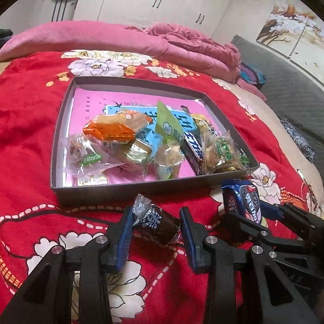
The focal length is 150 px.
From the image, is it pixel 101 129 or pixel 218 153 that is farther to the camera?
pixel 218 153

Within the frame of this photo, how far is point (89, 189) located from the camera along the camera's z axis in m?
0.116

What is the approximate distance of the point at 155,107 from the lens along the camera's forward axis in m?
0.276

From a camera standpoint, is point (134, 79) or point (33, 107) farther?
point (134, 79)

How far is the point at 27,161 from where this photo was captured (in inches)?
5.05

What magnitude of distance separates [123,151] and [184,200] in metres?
0.090

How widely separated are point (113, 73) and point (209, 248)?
381mm

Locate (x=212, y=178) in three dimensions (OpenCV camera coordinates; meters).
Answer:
(0.062, 0.020, 0.181)

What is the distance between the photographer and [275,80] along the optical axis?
1.109 metres

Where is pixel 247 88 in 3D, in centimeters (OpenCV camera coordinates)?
(77.8, -68.4, 114.2)

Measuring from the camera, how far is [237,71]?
995mm

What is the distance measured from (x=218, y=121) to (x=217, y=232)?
0.795ft

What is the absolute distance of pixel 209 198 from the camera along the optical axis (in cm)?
19.2

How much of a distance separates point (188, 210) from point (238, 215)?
2.38 inches

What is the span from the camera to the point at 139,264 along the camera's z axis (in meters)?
0.114

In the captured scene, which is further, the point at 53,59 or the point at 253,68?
the point at 253,68

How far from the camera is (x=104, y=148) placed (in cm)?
14.4

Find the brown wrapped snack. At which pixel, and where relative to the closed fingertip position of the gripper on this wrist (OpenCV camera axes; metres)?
[158, 225], offset (0.001, 0.003, -0.027)

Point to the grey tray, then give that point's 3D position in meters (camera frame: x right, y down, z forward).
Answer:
[117, 193], at (-0.041, 0.029, 0.135)
